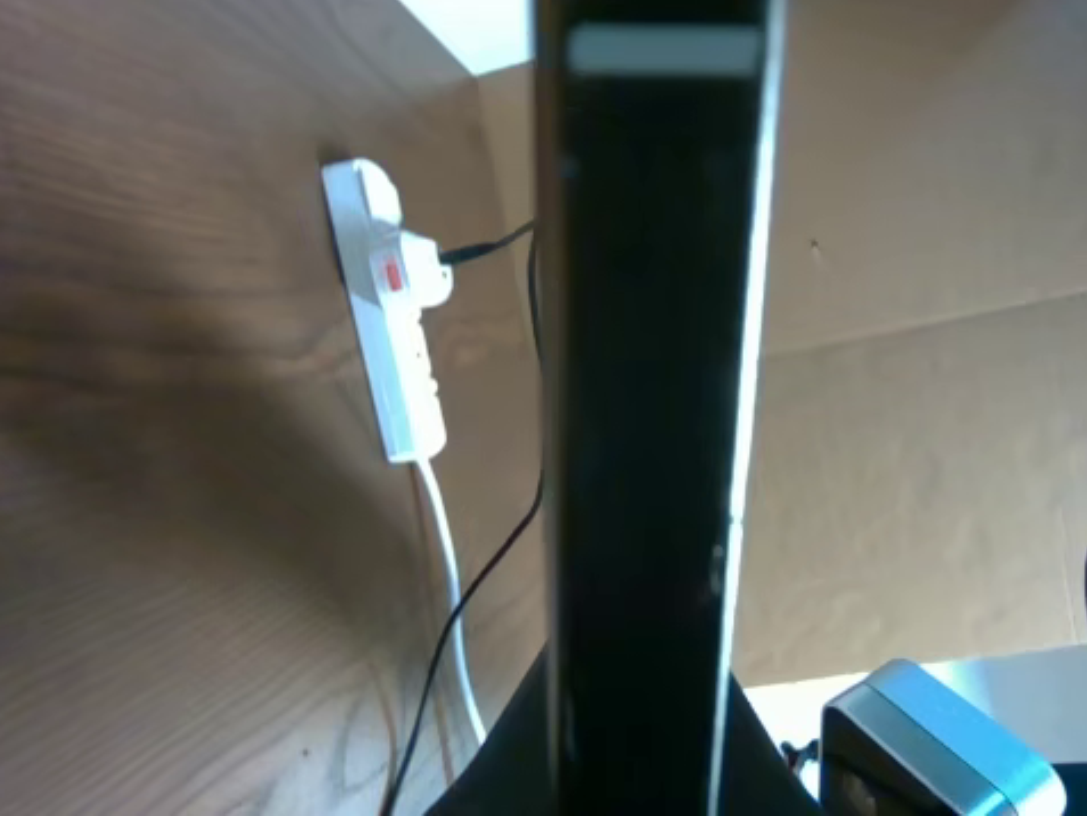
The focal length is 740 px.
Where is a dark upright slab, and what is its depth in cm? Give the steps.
Pixel: (648, 406)
Edge pixels: (548, 405), (753, 405)
Apparent size = 753 - 548 = 205 px
Actual size ≈ 1.4 cm
Distance = focal length · actual size / apparent size = 740 · 1.4 / 205 = 5.1 cm
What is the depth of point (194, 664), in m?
0.310
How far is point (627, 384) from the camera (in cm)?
4.8
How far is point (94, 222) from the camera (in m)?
0.301
